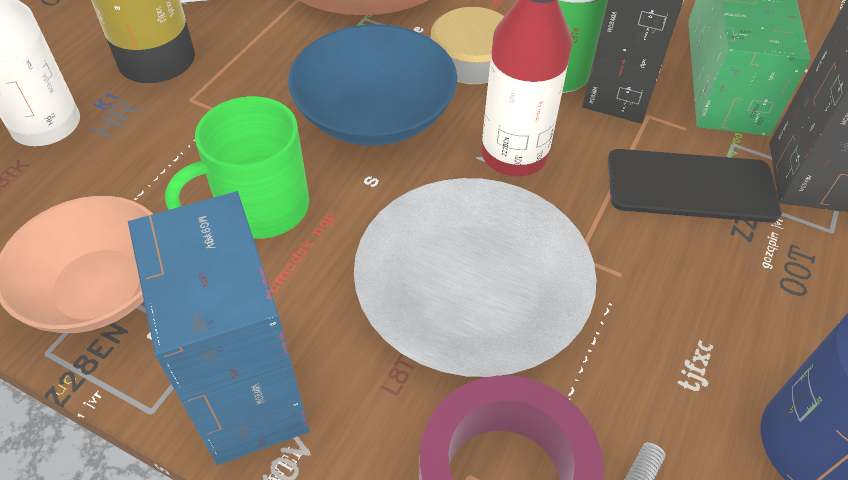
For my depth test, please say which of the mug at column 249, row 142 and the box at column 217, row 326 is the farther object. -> the mug
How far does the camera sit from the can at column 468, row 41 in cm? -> ~71.3cm
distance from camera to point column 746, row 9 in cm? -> ~65.9cm
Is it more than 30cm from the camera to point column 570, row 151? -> yep
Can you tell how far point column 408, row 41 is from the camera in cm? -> ~70.9cm
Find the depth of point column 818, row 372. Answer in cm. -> ~43.3cm
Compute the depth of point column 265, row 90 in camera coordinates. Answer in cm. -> ~71.8cm
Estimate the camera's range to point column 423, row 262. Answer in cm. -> ~59.0cm
